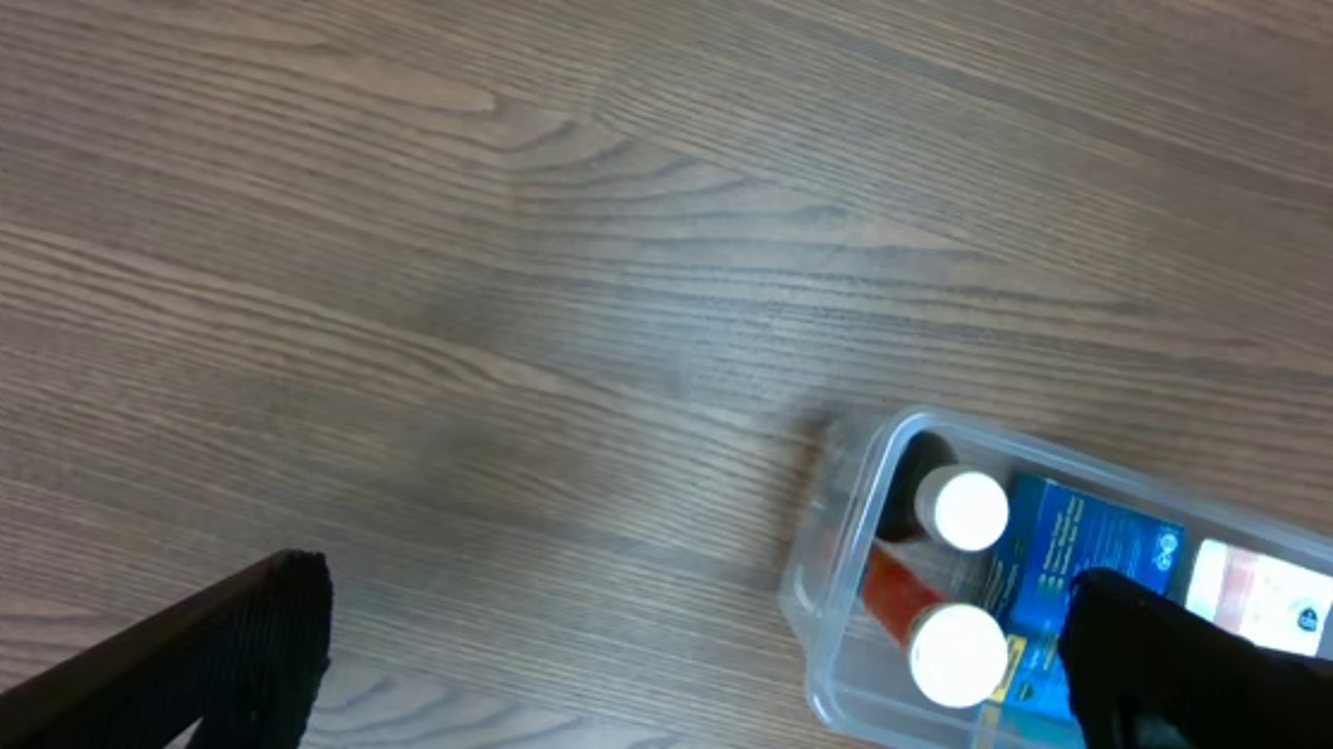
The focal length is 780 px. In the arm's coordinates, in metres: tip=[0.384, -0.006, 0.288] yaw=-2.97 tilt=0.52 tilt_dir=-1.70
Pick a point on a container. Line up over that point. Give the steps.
Container: pixel (869, 702)
Spot straight below the gripper: (593, 411)
Error right in the image ~ 0.122 m
Error up in the image ~ -0.125 m
Image right, in the arm's axes = (cos(yaw), sin(yaw)) = (cos(-2.97), sin(-2.97)) = (-0.985, -0.171)
Image up, in the arm's axes = (-sin(yaw), cos(yaw)) = (0.171, -0.985)
Move = error right * image right + error up * image up = 0.122 * (-0.985, -0.171) + (-0.125) * (0.171, -0.985) = (-0.142, 0.102) m
Goal = tip + move = (0.384, -0.006) + (-0.142, 0.102) = (0.242, 0.096) m
Distance to move = sqrt((-0.142)**2 + 0.102**2) = 0.175 m
Lined up to begin with (within 0.02 m)? 0.175 >= 0.02, so no
